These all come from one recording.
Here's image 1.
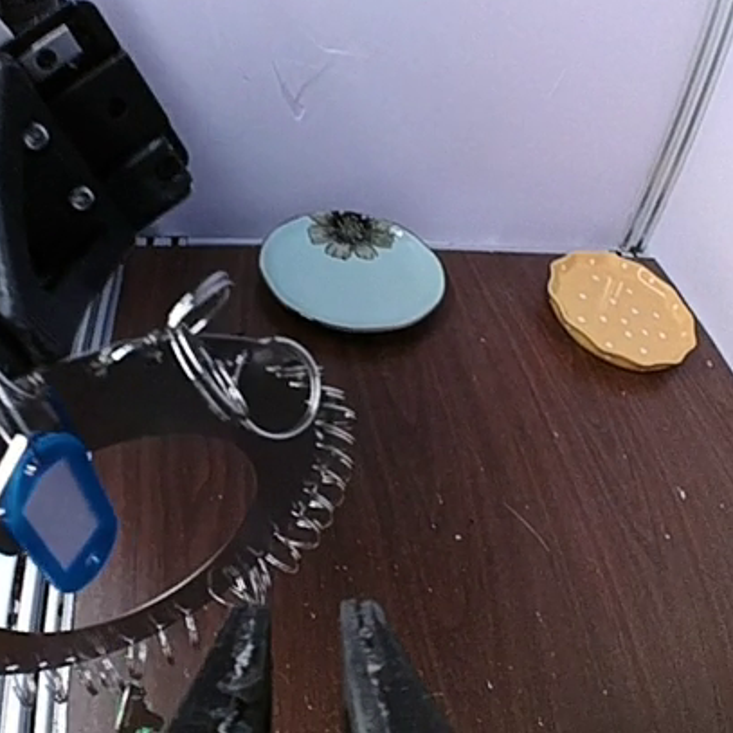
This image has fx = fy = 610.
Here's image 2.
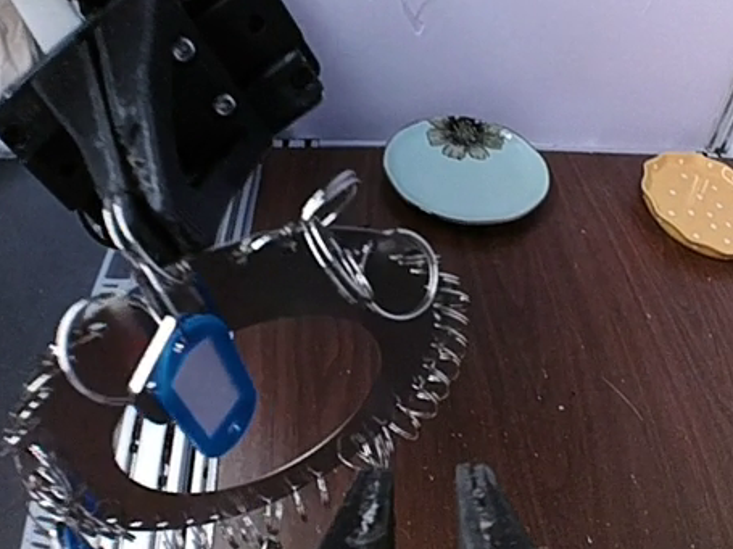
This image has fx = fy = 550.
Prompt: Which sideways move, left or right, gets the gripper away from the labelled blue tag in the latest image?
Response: right

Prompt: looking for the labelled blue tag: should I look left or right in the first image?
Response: left

